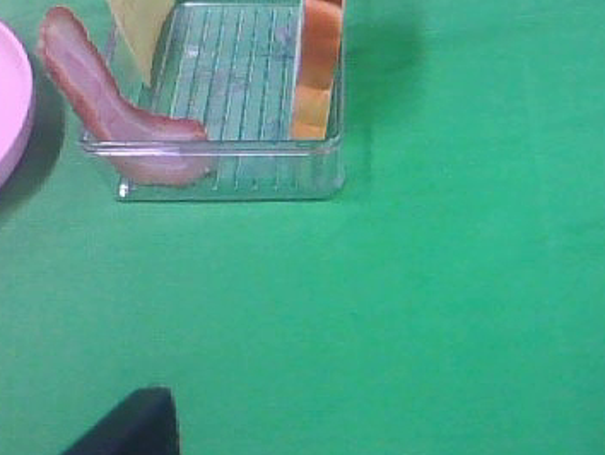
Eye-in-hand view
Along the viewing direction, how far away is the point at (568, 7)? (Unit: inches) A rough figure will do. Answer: 22
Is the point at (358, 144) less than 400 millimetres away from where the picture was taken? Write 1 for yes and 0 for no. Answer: 0
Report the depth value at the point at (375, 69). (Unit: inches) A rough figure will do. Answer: 21
